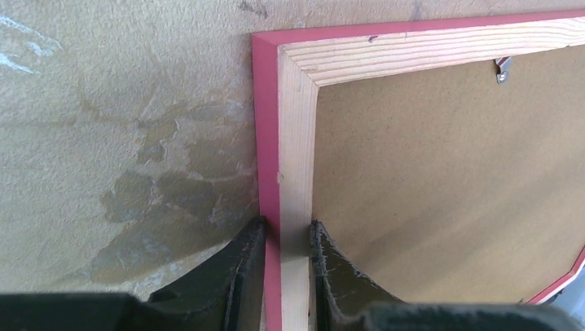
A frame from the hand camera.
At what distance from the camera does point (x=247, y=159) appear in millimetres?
133

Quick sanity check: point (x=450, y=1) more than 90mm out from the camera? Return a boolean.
True

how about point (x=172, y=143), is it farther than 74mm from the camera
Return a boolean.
True

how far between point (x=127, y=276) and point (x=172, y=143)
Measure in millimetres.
55

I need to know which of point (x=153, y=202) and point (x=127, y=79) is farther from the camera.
point (x=153, y=202)

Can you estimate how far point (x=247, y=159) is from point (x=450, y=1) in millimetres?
110

